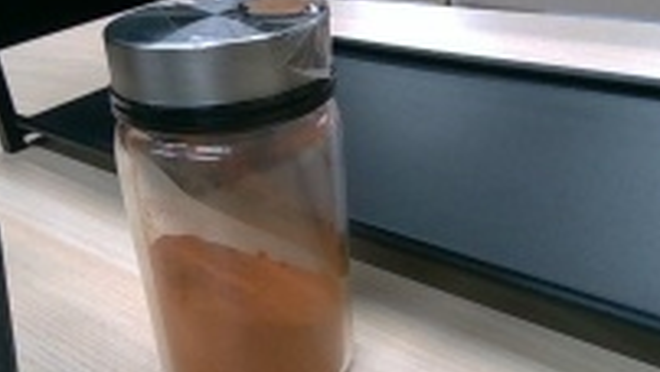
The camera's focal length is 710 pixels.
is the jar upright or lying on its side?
upright
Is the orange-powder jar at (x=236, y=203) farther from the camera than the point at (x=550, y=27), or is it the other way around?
The point at (x=550, y=27).
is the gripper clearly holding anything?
not that i can see
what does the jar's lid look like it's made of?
the lid looks like shiny silver metal, with a black band beneath it.
